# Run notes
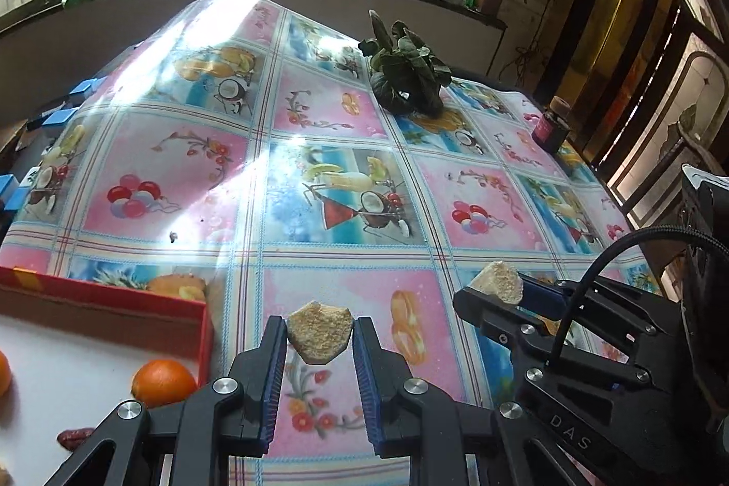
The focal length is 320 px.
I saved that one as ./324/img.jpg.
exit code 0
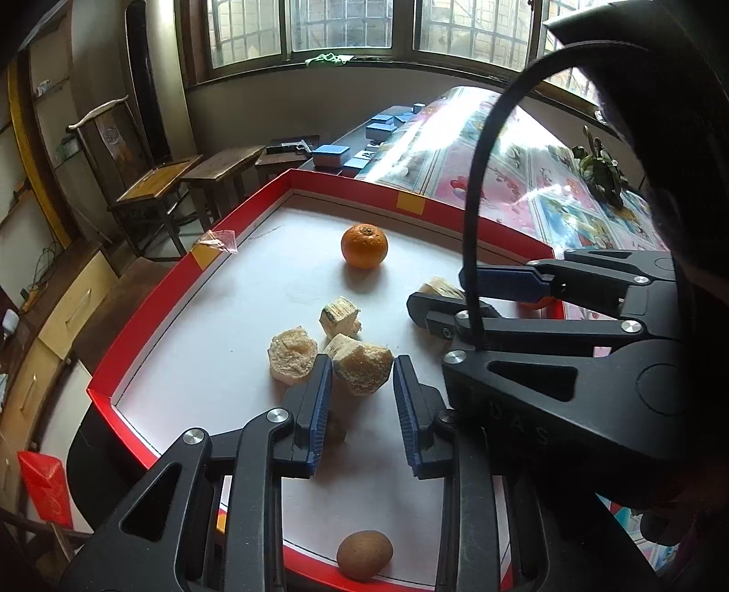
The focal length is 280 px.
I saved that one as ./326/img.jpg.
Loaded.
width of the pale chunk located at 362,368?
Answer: 2.6 centimetres
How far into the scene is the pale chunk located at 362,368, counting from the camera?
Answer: Roughly 11.5 centimetres from the viewpoint.
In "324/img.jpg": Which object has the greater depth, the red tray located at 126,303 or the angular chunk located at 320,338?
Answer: That would be the red tray.
